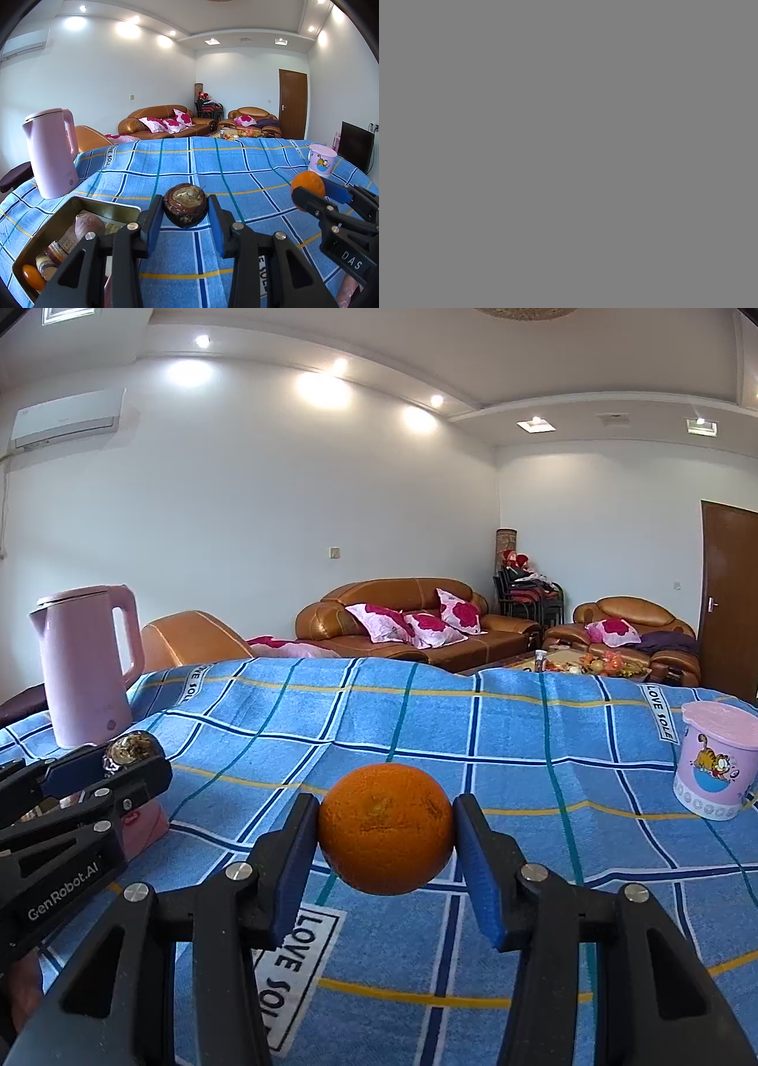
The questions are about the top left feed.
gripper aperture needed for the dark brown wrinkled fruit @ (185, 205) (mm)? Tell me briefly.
Around 34mm across.
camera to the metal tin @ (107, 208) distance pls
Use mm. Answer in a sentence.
Its depth is about 195mm.
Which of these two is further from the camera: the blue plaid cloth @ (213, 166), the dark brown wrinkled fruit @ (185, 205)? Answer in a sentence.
I'd go with the blue plaid cloth.
